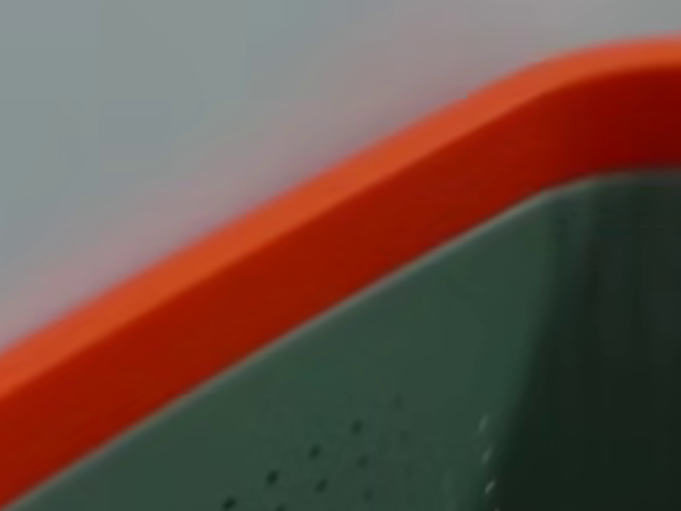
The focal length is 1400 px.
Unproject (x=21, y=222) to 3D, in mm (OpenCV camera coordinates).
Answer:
(-48, -5, 212)

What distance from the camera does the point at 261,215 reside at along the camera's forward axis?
0.237 metres

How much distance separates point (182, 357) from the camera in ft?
0.766

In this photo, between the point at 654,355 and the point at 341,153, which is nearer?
the point at 341,153

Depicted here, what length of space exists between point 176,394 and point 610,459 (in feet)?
0.393

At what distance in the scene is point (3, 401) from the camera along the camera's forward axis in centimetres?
21.4

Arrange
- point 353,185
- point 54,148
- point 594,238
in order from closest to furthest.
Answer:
point 54,148, point 353,185, point 594,238

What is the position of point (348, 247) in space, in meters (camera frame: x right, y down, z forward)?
(0.001, -0.001, 0.246)

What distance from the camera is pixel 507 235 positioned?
0.882 feet

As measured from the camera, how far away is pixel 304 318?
247 millimetres

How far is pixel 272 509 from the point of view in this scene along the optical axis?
0.265 m

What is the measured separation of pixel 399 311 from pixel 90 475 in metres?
0.066

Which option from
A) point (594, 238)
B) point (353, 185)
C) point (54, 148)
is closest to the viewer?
point (54, 148)

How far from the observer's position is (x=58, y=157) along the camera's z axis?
211 mm

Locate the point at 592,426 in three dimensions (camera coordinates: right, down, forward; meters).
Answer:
(0.055, 0.038, 0.309)

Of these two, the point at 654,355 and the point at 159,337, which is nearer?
the point at 159,337

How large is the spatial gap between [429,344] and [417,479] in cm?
3.5

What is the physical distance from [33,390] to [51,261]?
0.068ft

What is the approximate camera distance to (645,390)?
302 millimetres

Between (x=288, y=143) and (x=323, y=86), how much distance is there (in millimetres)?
11

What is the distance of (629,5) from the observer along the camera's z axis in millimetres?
294

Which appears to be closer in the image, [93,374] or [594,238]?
[93,374]
